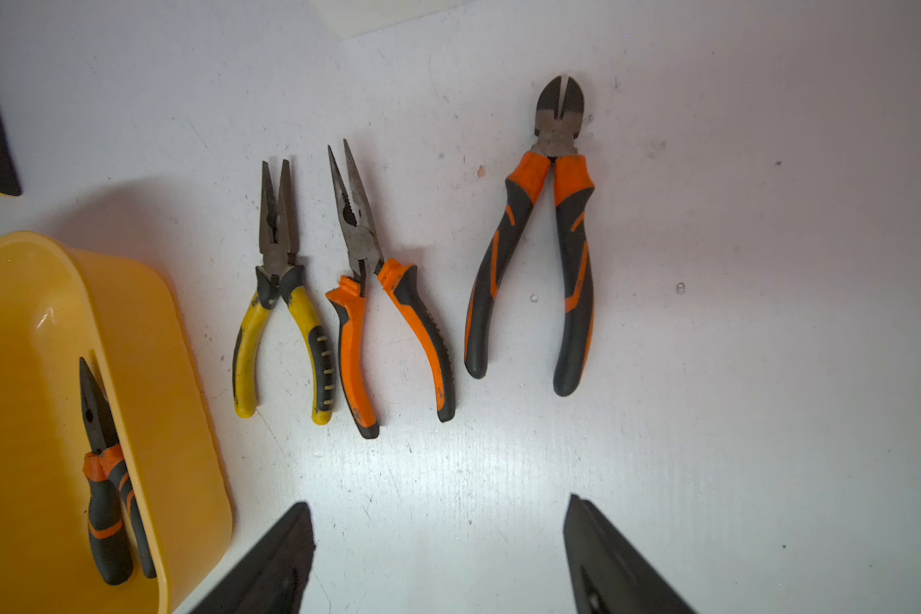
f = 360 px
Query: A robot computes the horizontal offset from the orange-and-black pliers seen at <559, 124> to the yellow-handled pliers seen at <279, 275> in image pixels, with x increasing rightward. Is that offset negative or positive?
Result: negative
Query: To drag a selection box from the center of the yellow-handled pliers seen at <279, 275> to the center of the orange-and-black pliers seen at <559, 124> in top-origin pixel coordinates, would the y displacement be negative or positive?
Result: negative
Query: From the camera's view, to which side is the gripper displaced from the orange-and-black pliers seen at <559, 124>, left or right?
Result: left
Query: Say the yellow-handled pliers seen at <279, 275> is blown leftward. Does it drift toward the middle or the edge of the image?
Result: the edge
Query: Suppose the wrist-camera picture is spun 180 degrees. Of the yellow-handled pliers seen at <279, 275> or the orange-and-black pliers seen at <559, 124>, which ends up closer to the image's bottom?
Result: the orange-and-black pliers
